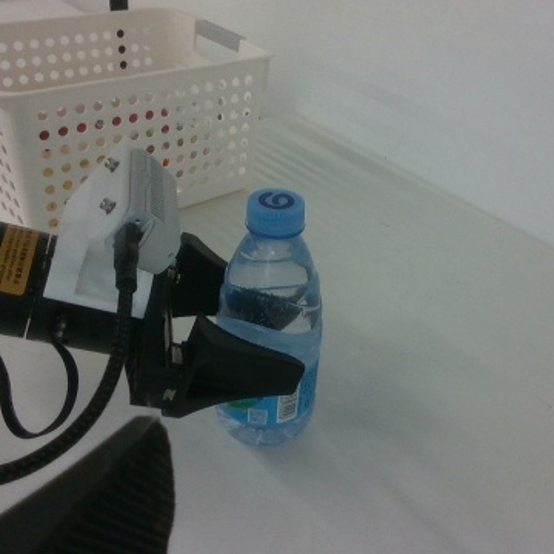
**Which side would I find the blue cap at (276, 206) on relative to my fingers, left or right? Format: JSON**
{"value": "left"}

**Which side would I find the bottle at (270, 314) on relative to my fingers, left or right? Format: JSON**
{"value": "left"}

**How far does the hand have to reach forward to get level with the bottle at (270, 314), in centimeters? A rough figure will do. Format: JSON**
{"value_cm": 24}

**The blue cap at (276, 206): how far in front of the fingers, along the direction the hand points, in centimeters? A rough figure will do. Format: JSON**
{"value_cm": 25}

